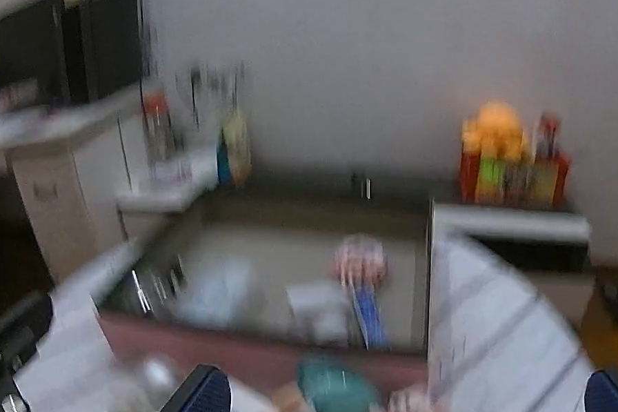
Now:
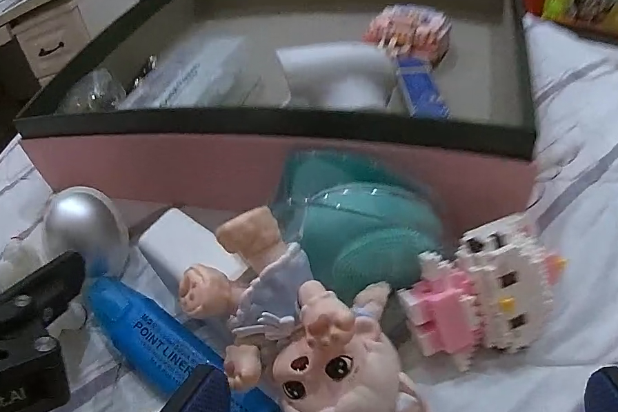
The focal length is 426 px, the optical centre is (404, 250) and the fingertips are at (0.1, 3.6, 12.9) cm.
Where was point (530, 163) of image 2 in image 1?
[425, 365]
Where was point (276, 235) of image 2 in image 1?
[302, 401]
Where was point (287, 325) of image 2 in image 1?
out of view
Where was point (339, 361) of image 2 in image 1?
out of view
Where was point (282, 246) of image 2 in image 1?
[304, 406]
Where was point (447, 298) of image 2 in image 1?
out of view
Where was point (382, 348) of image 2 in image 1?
out of view
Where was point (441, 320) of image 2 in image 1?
out of view
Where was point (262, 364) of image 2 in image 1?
out of view
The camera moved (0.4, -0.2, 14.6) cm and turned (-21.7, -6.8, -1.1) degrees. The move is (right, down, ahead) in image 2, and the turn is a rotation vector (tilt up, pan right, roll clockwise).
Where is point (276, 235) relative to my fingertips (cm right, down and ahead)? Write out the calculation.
In image 1: (302, 401)
Lens distortion: too large to triangulate
Depth by eye ≈ 11.7 cm
Right of the camera = (x - centre x) · depth / focal length = (276 - 404) · 11.7 / 426 = -3.5 cm
Down from the camera = (y - centre y) · depth / focal length = (235 - 250) · 11.7 / 426 = -0.4 cm
Offset = (right, down, depth) - fingertips = (-3.5, -0.4, 11.7) - (0.1, 3.6, 12.9) = (-3.6, -4.0, -1.2) cm
Would closing now pinch that exact spot? no
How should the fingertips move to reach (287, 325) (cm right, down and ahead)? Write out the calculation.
In image 1: out of view, so can't triangulate
Depth by eye ≈ 11.3 cm
Right of the camera = (x - centre x) · depth / focal length = (287 - 404) · 11.3 / 426 = -3.1 cm
Down from the camera = (y - centre y) · depth / focal length = (325 - 250) · 11.3 / 426 = 2.0 cm
Offset = (right, down, depth) - fingertips = (-3.1, 2.0, 11.3) - (0.1, 3.6, 12.9) = (-3.2, -1.6, -1.6) cm
Would closing now pinch that exact spot? no
